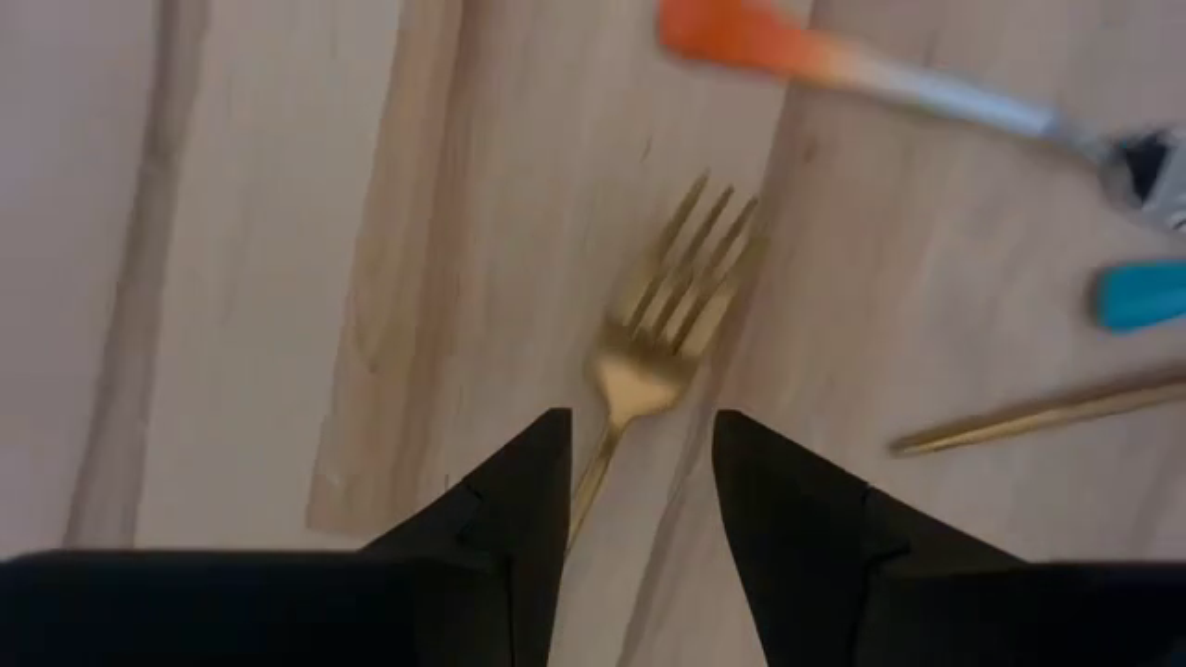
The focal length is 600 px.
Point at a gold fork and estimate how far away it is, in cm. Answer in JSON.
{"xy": [664, 315], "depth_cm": 15.6}
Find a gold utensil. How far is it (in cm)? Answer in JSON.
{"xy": [1109, 401], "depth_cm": 16.6}
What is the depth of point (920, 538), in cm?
6.2
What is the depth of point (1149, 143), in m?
0.157
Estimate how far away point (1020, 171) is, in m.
0.156
